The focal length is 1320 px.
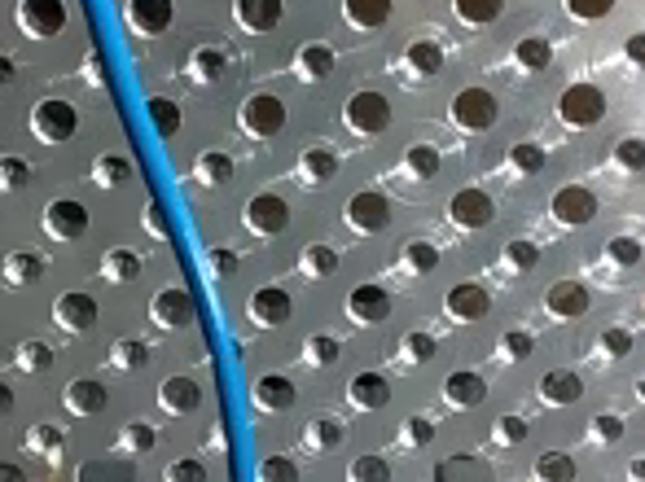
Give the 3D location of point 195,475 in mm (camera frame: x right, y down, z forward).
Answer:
(-28, 52, 289)

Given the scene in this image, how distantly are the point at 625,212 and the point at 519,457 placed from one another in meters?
0.06

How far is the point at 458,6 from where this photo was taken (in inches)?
9.87

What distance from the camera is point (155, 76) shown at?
0.25m

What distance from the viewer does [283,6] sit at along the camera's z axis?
0.25 meters

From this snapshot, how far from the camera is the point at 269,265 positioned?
0.874ft

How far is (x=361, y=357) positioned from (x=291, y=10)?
73mm

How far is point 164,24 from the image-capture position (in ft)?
0.83

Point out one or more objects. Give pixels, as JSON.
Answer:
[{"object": "blue cable", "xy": [142, 124]}]

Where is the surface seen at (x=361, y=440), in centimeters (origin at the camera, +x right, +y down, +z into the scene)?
(0.9, 4.3, 28.2)

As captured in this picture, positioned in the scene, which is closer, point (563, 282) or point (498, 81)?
point (498, 81)

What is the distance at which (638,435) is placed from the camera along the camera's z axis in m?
0.28

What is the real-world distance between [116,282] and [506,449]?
9.1 cm

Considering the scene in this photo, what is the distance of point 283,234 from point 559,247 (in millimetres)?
55

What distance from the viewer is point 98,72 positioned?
0.828 feet

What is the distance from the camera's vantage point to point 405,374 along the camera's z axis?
0.906ft
